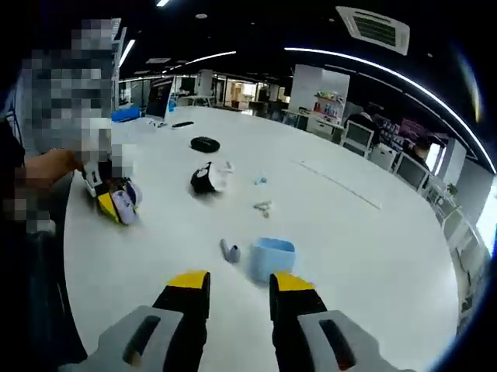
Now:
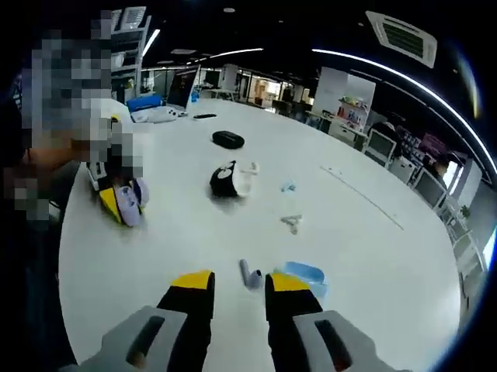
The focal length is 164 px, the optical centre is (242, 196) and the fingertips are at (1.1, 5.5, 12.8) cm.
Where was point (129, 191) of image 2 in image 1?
[124, 195]
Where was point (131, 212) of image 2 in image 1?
[127, 212]
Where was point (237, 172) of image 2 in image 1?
[213, 171]
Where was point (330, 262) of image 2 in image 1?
[304, 242]
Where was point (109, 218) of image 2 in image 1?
[106, 220]
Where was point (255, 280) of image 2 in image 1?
[233, 254]
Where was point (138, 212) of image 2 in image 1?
[133, 212]
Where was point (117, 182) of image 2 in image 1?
[112, 187]
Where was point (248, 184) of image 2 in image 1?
[224, 180]
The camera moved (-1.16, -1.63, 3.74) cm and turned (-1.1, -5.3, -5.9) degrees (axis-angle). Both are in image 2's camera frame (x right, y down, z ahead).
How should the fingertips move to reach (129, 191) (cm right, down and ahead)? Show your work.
Same point in image 1: (124, 195)
Lens distortion: too large to triangulate
Estimated depth ≈ 17.0 cm
Right of the camera ≈ -14.0 cm
Down from the camera ≈ -0.6 cm
From the fingertips = (right, down, depth) - fingertips = (-14.0, -0.6, 17.0) - (1.1, 5.5, 12.8) = (-15.1, -6.1, 4.2) cm
Would the fingertips close on that exact spot? no
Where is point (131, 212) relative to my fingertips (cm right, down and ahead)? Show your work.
Same point in image 1: (127, 212)
Lens distortion: too large to triangulate
Estimated depth ≈ 15.8 cm
Right of the camera ≈ -12.8 cm
Down from the camera ≈ 1.9 cm
From the fingertips = (right, down, depth) - fingertips = (-12.8, 1.9, 15.8) - (1.1, 5.5, 12.8) = (-13.9, -3.6, 3.0) cm
Would the fingertips close on that exact spot? no
